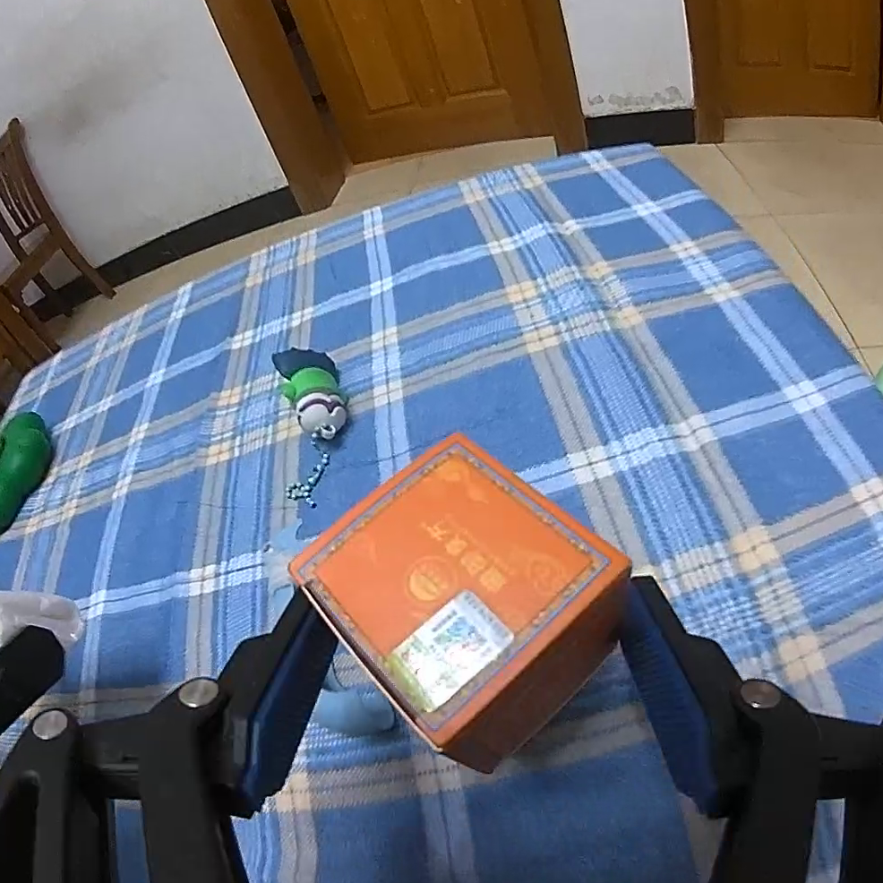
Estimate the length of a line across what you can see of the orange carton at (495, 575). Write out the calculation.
Physical size ≈ 4.2 cm
Edge pixels: (376, 680), (565, 514)
Size in pixels = √((565 − 376)² + (680 − 514)²) = 252 px
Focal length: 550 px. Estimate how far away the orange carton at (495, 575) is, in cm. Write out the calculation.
Depth = focal length × physical size ÷ size in pixels = 550 × 4.2 ÷ 252 = 9.2 cm
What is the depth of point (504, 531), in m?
0.093
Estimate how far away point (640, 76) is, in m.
1.313
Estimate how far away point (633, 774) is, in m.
0.120
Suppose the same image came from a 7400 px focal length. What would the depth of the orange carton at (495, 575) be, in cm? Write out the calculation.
Depth = focal length × physical size ÷ size in pixels = 7400 × 4.2 ÷ 252 = 123.3 cm
